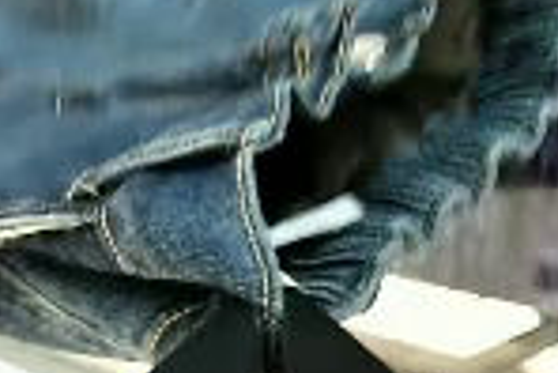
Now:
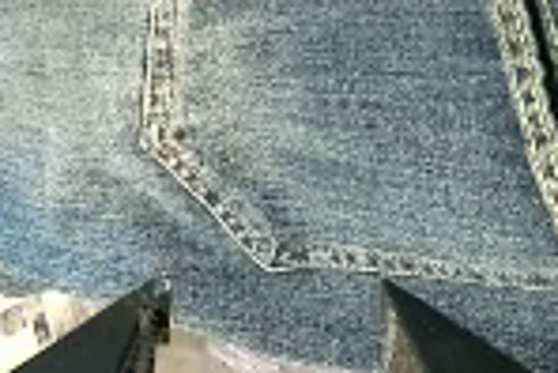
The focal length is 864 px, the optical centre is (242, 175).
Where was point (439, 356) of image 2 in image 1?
on the gripper
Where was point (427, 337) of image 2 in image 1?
on the gripper
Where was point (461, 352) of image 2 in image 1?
on the gripper
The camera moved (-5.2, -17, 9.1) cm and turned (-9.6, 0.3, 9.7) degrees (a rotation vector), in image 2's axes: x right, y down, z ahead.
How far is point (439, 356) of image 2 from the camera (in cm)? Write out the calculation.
Same point in image 1: it moves with the camera, so can't triangulate
Depth by eye ≈ 15.4 cm
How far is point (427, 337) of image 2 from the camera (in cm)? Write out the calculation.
Same point in image 1: it moves with the camera, so can't triangulate
Depth by eye ≈ 16.3 cm
